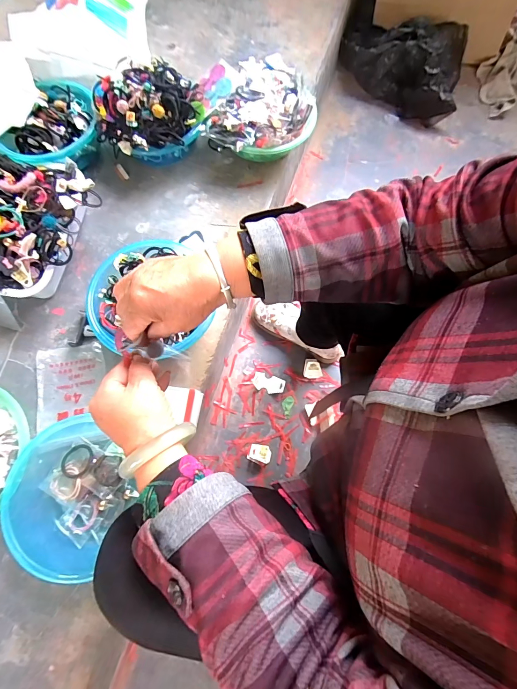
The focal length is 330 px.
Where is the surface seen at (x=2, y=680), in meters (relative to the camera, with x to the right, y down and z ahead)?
(-0.368, 0.483, 0.469)

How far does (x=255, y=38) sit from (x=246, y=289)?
1011mm

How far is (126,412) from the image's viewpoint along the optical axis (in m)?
0.29

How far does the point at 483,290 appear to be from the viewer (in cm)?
22.6

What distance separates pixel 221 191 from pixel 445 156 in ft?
2.49

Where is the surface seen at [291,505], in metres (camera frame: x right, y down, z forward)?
(0.038, 0.189, 0.383)

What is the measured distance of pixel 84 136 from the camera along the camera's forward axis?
71.8 cm

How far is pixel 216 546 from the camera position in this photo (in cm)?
24.7

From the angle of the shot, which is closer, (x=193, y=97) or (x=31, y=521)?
(x=31, y=521)

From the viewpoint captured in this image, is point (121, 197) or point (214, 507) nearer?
point (214, 507)

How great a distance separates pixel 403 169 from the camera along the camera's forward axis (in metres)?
1.01

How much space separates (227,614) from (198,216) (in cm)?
69.0

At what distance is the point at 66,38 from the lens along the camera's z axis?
71.2 cm

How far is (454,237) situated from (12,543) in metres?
0.64

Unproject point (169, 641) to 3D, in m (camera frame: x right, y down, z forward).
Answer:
(-0.078, 0.263, 0.289)

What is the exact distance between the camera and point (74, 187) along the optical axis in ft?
1.98

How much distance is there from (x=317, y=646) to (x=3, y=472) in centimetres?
51.3

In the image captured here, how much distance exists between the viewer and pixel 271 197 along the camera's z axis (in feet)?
2.44

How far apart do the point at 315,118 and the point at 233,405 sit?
0.66 metres

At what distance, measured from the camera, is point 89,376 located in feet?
2.00

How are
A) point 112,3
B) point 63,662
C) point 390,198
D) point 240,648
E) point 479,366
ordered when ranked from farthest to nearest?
1. point 112,3
2. point 63,662
3. point 390,198
4. point 240,648
5. point 479,366

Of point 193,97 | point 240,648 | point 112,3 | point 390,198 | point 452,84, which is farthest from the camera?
point 452,84

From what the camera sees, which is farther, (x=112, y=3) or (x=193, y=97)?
(x=112, y=3)
